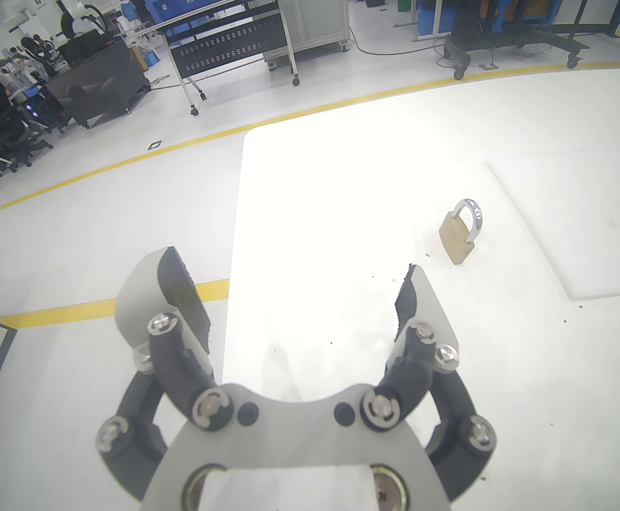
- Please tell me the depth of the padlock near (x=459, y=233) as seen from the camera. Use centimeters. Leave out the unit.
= 21.3
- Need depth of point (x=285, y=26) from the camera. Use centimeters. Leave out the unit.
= 187.9
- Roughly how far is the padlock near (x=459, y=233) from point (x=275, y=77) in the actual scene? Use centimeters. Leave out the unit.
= 295.7
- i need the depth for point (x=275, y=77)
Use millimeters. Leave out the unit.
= 2431
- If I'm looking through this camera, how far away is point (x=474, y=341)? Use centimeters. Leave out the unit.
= 19.2
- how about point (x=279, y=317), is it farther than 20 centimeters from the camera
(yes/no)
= yes
